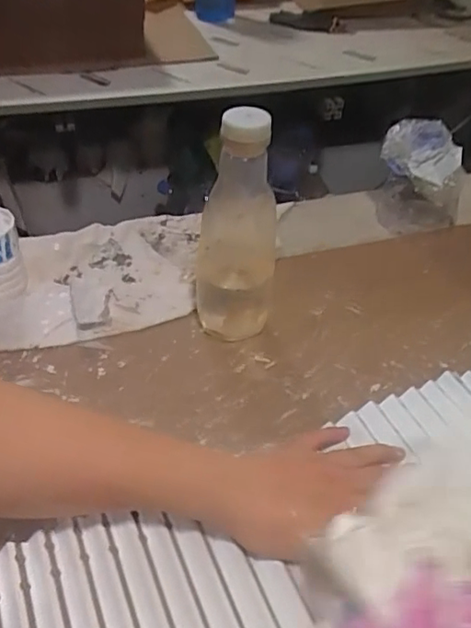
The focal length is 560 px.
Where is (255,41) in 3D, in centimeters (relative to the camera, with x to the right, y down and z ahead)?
(4.9, -70.3, 147.7)

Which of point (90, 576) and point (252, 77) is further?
point (252, 77)

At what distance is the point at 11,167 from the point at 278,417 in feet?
4.660

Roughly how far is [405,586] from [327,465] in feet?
0.368

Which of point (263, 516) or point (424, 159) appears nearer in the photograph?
point (263, 516)

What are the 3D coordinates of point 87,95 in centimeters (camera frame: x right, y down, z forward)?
(-32.7, -48.3, 123.4)

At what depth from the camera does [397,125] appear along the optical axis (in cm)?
71.9

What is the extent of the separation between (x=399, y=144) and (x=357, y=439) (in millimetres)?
414

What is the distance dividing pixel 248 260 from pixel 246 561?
291 mm

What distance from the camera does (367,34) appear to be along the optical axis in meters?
1.525

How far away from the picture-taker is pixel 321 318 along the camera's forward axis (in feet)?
2.047

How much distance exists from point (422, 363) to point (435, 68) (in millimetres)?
973

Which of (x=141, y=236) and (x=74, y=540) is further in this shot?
(x=141, y=236)

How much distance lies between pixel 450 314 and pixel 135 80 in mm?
1036

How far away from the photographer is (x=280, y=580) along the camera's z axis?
0.372 metres

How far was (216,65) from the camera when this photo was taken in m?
1.401

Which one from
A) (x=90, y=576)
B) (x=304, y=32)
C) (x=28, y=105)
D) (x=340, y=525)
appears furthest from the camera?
(x=304, y=32)

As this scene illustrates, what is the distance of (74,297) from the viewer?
60.0cm

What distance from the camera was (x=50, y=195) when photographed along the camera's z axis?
166.7 cm

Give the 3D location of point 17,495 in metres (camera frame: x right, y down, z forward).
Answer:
(-0.129, 0.108, 0.321)

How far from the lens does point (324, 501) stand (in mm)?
383

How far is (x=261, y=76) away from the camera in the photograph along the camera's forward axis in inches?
50.02

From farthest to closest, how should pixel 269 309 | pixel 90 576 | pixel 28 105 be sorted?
pixel 28 105, pixel 269 309, pixel 90 576
